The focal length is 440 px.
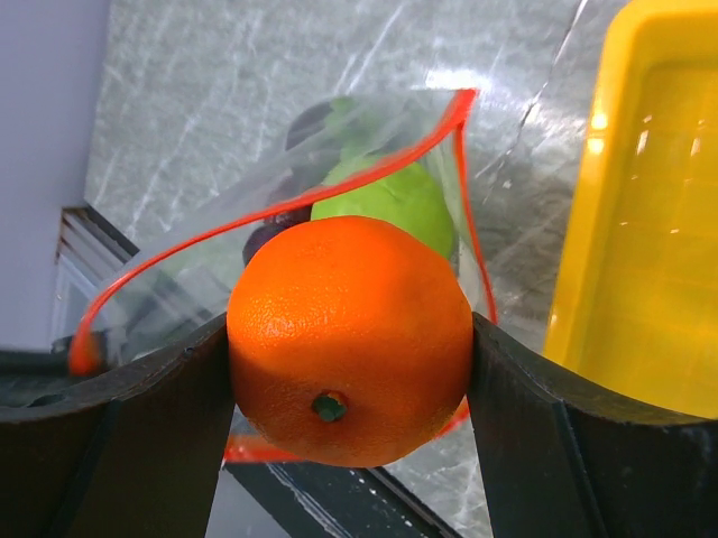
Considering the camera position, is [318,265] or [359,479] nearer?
[318,265]

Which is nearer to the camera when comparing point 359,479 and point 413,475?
point 413,475

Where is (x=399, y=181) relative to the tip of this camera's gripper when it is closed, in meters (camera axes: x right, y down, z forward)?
(0.023, -0.065, 0.090)

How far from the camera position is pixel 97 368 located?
139 mm

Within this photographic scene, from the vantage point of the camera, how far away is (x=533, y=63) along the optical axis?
0.275 meters

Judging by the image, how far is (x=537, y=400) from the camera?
8.0cm

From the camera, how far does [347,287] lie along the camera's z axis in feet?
0.349

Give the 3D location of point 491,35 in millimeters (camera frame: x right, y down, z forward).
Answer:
(81, -152, 287)

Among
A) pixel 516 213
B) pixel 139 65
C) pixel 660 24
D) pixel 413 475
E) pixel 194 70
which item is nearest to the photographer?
pixel 660 24

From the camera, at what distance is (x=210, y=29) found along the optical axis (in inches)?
16.75

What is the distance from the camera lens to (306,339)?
0.104 metres

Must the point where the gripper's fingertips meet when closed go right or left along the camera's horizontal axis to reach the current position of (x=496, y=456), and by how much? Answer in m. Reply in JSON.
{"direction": "right", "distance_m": 0.036}

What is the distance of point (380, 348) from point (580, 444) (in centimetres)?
4.9

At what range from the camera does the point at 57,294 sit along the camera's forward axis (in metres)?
0.664

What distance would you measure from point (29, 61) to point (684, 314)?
2.215 ft

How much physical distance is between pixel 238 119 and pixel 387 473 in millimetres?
351

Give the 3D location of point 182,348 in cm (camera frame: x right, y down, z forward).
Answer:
(-4.6, 2.0, 10.8)

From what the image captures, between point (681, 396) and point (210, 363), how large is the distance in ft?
0.873

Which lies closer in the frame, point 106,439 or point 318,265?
point 106,439

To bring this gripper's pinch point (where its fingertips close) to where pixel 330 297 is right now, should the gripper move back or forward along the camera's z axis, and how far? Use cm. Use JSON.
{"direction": "back", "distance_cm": 4.4}

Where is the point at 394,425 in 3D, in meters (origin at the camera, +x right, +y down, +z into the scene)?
(0.007, 0.039, 0.109)

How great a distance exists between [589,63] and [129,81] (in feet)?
1.600

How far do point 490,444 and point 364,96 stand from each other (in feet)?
0.948

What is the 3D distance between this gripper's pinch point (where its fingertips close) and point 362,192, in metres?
0.106

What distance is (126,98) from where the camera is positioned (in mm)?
514

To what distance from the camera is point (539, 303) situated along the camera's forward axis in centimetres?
29.1

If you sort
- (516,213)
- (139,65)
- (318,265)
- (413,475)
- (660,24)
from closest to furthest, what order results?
(318,265) → (660,24) → (516,213) → (413,475) → (139,65)
